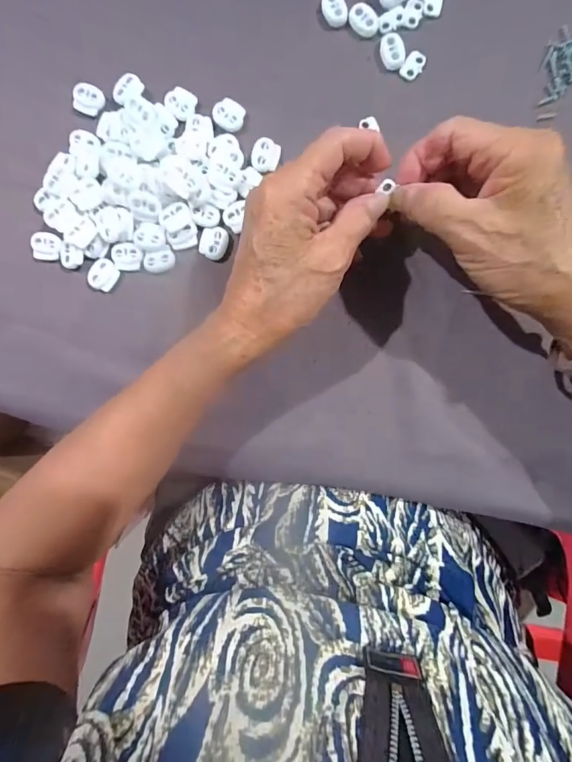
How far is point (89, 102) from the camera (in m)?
0.271
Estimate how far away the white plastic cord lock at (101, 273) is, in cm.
27.8
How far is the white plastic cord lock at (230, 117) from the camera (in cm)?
27.1
